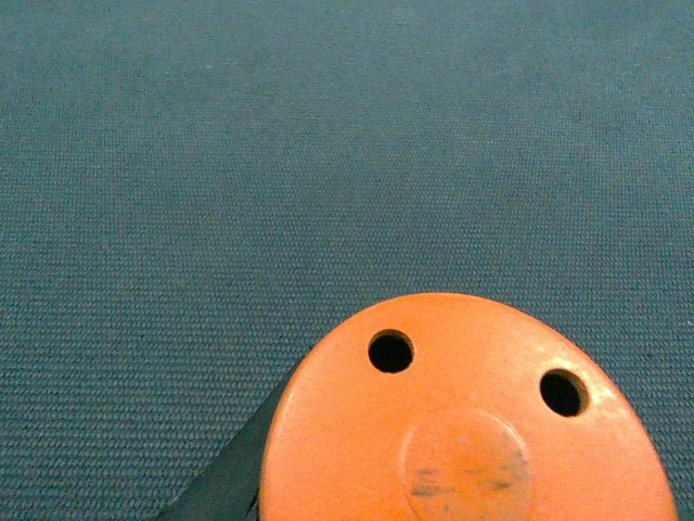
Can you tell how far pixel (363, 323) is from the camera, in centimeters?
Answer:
Around 7.3 cm.
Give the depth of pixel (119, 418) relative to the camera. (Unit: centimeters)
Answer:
12.5 cm or so.
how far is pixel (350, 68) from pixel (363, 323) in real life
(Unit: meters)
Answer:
It comes to 0.199 m.
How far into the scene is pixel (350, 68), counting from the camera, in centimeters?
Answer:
The depth is 23.3 cm.
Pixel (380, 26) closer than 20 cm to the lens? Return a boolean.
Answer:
false
